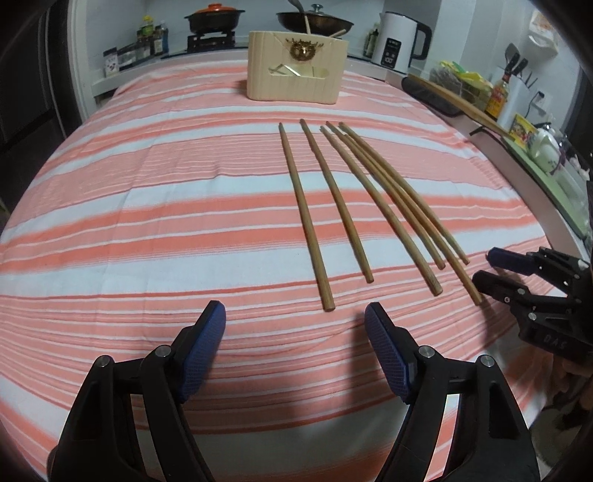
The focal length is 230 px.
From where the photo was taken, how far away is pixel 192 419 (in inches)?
3.15

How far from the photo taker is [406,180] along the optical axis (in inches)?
8.66

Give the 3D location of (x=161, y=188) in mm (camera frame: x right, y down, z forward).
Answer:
(-117, -49, 172)

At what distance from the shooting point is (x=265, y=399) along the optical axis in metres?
0.09

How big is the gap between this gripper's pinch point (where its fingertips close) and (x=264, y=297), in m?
0.02

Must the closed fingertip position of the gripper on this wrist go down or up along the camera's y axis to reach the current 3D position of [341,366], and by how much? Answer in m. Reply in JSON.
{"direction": "down", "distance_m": 0.029}

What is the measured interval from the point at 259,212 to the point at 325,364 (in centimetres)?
11.2

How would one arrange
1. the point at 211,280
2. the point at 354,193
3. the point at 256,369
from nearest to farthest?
the point at 256,369, the point at 211,280, the point at 354,193

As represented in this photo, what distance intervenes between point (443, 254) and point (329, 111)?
27.4cm

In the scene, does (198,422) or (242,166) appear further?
(242,166)

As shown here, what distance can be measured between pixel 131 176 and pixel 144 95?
369 millimetres

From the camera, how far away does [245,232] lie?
15.4 centimetres

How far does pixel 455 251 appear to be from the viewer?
16.8cm

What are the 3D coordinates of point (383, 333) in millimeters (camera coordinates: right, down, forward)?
(39, 39, 90)

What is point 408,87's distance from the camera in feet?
1.61

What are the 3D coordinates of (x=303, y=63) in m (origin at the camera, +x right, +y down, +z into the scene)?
(0.014, -0.284, 0.274)

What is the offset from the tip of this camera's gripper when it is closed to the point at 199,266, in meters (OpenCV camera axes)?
(-0.059, -0.022, 0.004)

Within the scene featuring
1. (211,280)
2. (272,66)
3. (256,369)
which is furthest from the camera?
(272,66)

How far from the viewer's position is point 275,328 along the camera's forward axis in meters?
0.12

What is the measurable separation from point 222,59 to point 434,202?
0.68 m

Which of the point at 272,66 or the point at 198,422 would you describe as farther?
the point at 272,66

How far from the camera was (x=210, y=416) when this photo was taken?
8.3 centimetres

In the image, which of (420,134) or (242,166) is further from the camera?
(420,134)

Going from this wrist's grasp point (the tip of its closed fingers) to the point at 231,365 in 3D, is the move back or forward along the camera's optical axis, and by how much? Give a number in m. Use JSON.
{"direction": "back", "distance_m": 0.029}

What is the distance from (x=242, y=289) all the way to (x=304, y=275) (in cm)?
3.8

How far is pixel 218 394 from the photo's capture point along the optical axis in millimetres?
91

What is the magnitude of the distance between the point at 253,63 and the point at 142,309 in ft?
1.18
